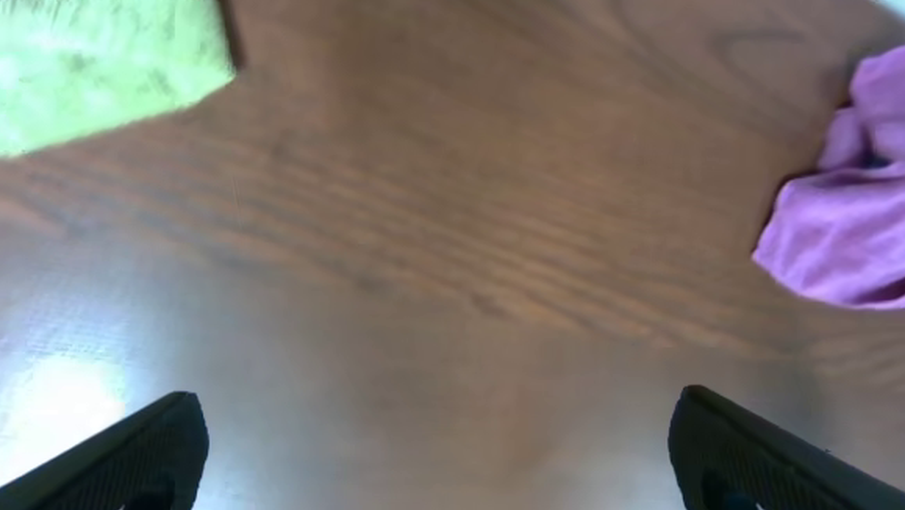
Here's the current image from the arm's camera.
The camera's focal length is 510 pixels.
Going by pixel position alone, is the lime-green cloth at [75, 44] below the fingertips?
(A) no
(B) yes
(A)
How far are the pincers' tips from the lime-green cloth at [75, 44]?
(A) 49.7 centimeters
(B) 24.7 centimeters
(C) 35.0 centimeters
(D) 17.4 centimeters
(B)
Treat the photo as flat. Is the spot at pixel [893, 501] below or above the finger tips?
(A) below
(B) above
(A)
